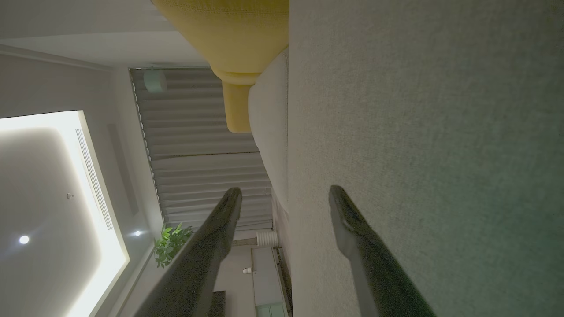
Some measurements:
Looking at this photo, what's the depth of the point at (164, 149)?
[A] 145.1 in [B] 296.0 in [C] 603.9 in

[A]

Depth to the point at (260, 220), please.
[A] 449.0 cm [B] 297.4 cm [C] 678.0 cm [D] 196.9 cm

[A]

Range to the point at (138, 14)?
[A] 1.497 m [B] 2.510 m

[A]

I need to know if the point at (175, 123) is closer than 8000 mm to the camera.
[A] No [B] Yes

[B]

